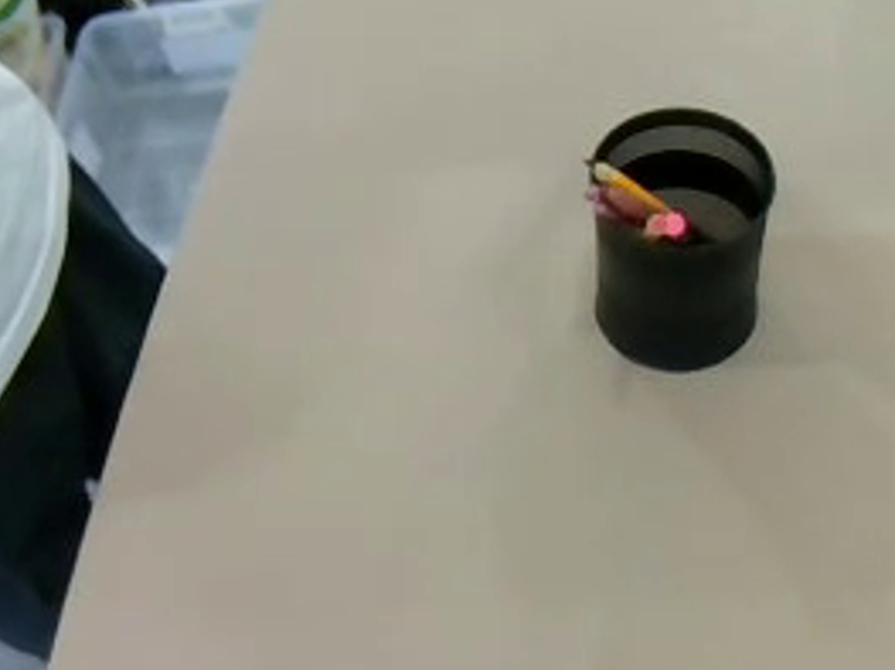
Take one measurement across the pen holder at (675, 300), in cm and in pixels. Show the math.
Real size ≈ 12.3 cm
Opposite edges: (684, 110), (684, 369)
Size in pixels = 369 − 110 = 259 px
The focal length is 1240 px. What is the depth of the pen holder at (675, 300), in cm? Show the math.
Distance from the camera = focal length × real size / size in pixels = 1240 × 12.3 / 259 = 58.9 cm
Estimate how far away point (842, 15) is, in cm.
70.8
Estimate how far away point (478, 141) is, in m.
0.676
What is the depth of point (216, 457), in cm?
59.4
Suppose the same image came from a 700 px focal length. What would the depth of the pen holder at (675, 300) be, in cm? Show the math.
Distance from the camera = focal length × real size / size in pixels = 700 × 12.3 / 259 = 33.2 cm
